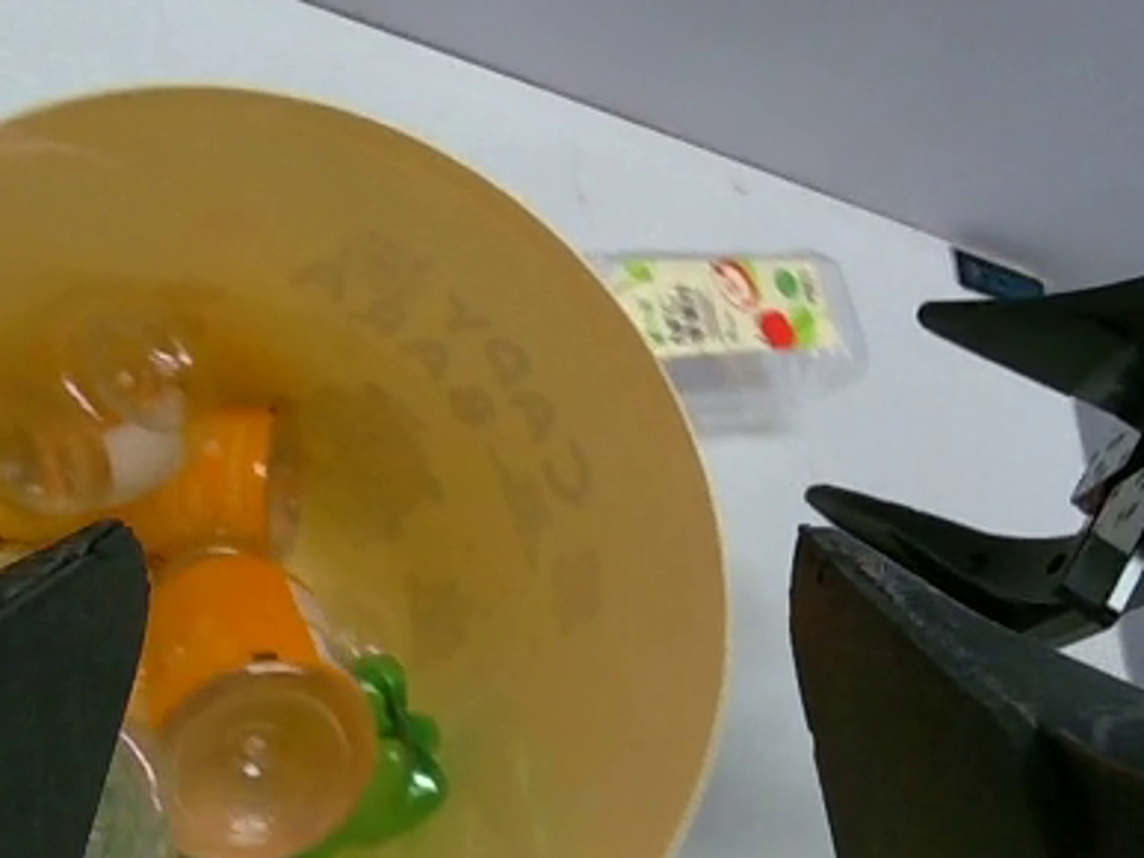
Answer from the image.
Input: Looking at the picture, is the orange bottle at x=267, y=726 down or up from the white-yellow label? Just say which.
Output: down
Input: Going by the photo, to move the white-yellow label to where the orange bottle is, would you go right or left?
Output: left
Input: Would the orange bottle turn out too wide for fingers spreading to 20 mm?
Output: yes
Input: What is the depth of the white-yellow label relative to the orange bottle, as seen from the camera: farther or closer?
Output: farther
